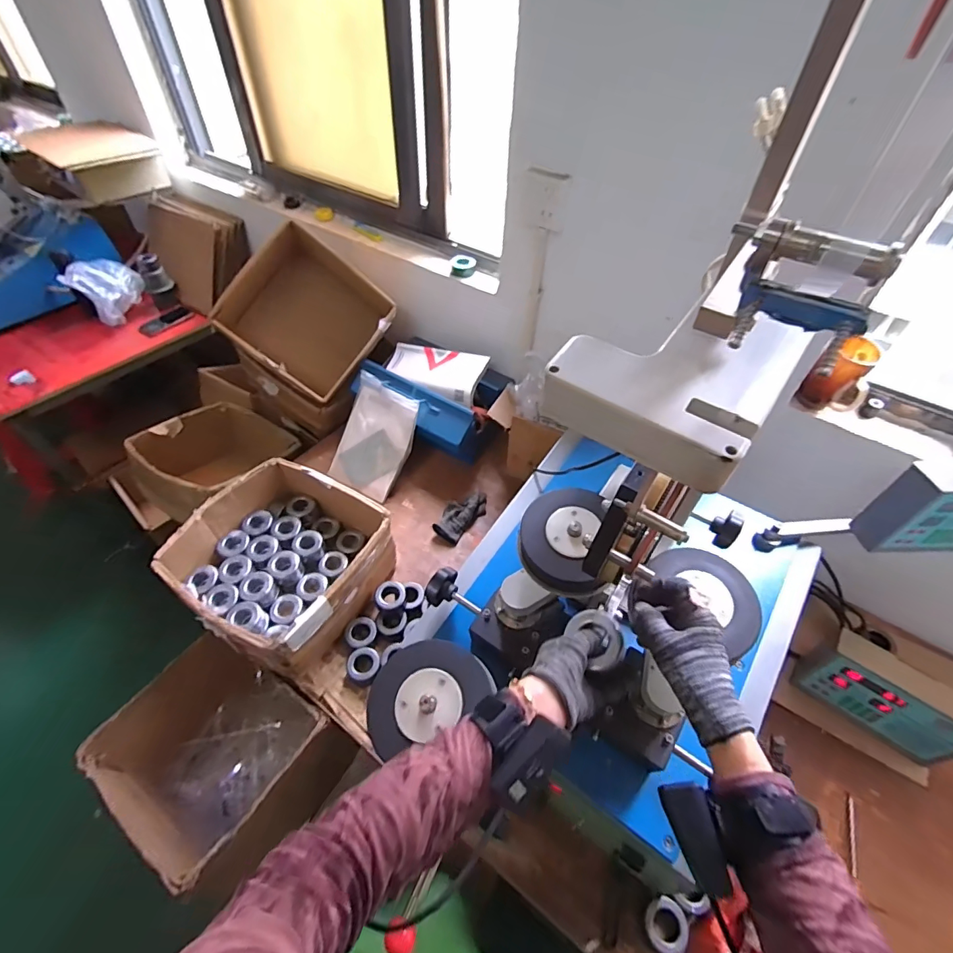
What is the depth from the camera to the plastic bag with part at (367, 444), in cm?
114.2
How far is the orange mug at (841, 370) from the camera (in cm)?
80.1
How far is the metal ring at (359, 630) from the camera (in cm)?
89.6
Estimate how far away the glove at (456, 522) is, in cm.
110.4
